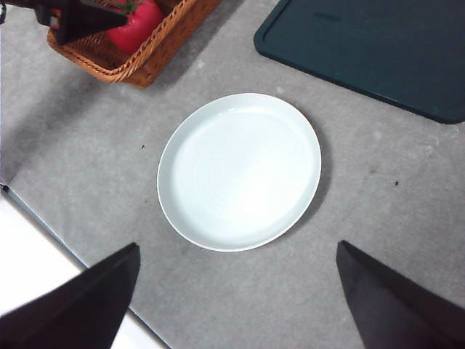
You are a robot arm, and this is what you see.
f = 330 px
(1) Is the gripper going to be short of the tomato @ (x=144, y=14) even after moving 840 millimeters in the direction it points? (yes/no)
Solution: No
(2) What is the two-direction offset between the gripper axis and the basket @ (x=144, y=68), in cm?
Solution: 12.4 centimeters left, then 4.4 centimeters up
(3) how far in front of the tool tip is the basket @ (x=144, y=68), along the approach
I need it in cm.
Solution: 35.1 centimeters
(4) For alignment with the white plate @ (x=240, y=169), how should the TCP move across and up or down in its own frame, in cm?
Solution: 0.2 centimeters right, then 5.7 centimeters down
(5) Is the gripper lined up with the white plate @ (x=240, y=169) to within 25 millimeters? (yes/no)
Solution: No
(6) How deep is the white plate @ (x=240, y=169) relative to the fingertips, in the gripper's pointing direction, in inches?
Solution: 9.6 inches
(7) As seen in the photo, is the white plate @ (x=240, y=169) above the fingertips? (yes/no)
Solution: Yes
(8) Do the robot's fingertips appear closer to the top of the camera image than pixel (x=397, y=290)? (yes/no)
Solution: Yes
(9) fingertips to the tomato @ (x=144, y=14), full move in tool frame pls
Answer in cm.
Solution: 12.7 centimeters left, then 11.2 centimeters up, then 38.7 centimeters forward
